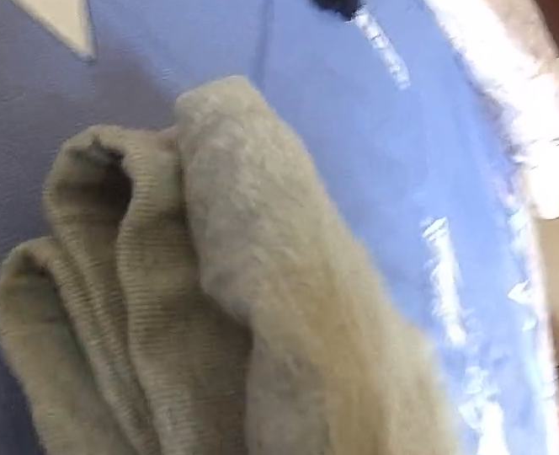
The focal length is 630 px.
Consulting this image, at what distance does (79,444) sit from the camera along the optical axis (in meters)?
0.143

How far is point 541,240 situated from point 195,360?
2.191m

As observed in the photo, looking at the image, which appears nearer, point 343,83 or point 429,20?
point 343,83

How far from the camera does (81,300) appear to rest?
0.472 ft

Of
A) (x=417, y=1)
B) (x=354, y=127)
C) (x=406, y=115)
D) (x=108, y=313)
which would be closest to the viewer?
(x=108, y=313)

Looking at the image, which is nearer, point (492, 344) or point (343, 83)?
point (343, 83)

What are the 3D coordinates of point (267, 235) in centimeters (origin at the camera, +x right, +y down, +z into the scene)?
(-0.2, 0.2, 12.8)

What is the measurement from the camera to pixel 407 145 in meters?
0.609

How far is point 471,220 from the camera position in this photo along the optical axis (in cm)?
74.3

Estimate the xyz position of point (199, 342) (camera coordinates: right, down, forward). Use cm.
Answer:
(-1.8, 2.5, 13.9)

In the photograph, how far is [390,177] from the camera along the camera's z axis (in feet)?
1.747

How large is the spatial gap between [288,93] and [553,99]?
0.826 m

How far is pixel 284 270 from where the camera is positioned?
12.6 centimetres

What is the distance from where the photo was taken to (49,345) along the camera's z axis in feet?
0.484

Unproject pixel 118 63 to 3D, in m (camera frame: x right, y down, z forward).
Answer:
(-0.069, -0.074, 0.269)

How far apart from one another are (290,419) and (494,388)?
22.95 inches

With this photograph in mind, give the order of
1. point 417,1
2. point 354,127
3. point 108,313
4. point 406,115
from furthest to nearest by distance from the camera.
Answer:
point 417,1 → point 406,115 → point 354,127 → point 108,313

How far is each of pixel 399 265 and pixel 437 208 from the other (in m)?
0.165

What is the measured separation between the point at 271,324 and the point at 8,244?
10.8cm

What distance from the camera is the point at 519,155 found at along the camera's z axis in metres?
1.127

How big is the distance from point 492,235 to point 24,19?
0.728m

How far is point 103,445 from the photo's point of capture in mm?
145

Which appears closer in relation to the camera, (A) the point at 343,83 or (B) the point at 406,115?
(A) the point at 343,83
